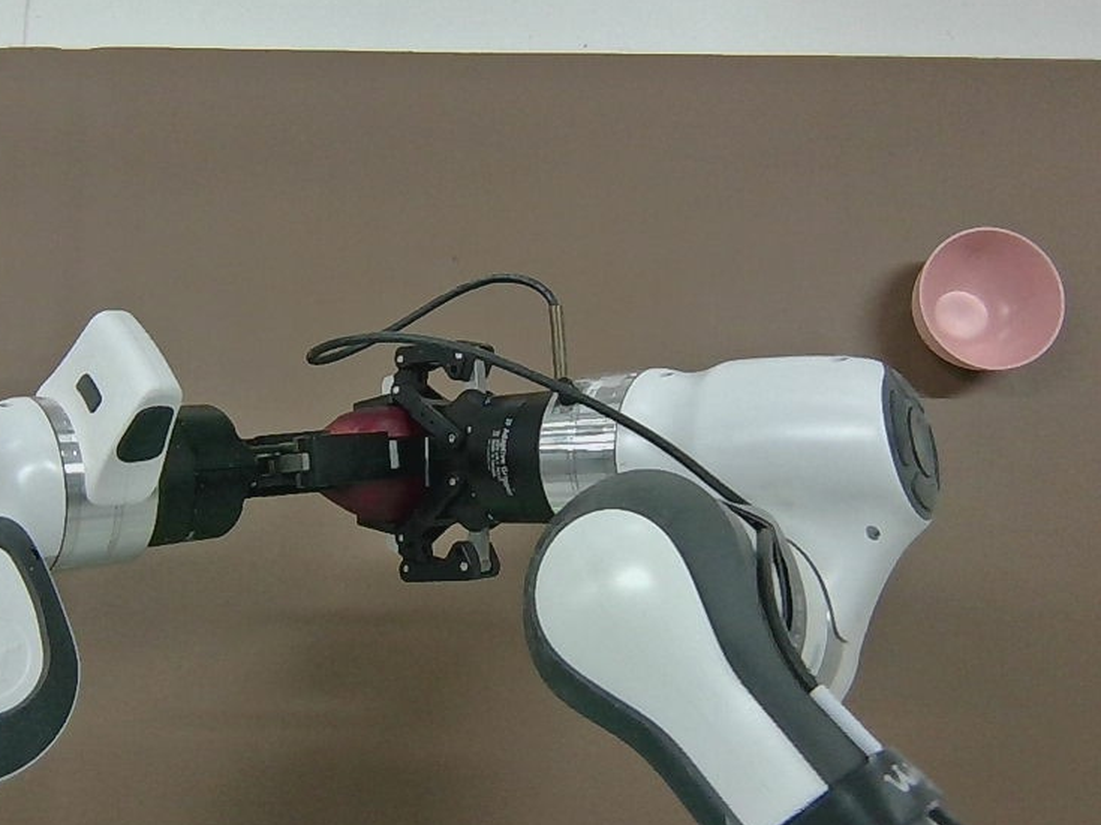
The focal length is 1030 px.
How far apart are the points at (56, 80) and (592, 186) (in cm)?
49.1
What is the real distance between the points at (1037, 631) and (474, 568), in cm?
54.7
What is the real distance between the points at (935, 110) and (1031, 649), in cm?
48.3
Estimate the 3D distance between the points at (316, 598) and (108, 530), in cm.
37.3
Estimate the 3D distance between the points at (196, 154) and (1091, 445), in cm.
82.4
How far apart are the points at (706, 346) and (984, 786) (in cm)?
43.1
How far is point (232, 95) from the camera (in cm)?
92.5
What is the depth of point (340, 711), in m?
0.850
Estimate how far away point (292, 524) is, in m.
0.866
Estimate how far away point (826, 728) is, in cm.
34.8
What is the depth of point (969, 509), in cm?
88.1
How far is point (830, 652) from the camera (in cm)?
44.8
